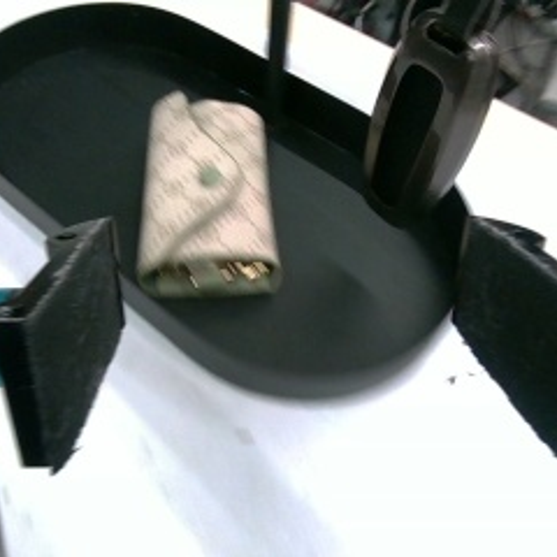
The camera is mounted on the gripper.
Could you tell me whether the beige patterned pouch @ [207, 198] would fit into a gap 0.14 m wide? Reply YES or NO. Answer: YES
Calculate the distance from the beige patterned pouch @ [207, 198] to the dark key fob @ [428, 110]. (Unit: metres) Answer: About 0.10 m apart.
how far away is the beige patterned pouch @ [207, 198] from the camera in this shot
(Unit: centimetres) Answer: Estimated at 22 cm.
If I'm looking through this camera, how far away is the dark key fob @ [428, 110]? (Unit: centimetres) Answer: It's roughly 17 cm from the lens.
